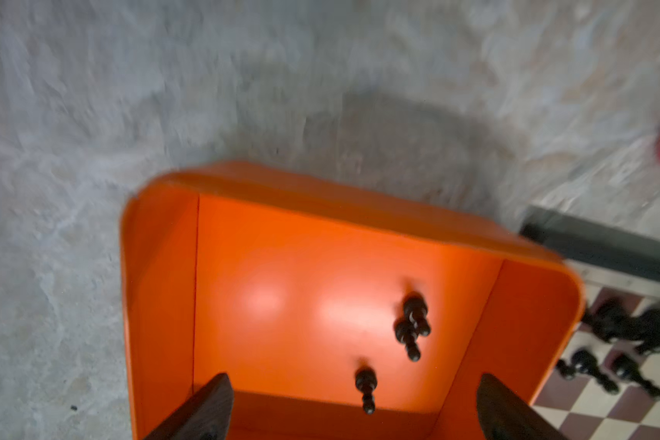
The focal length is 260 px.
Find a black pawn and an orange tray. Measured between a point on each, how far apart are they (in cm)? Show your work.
Black pawn: at (585, 366), depth ≈ 16.8 cm
Orange tray: at (272, 265), depth ≈ 15.6 cm
Difference across the image ≈ 20.9 cm
Depth difference = 16.8 − 15.6 = 1.2 cm
Total distance = √(difference across the image² + depth difference²) = √(20.9² + 1.2²) = 20.9 cm
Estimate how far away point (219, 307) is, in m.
0.163
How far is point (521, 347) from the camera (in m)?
0.136
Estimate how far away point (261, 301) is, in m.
0.163
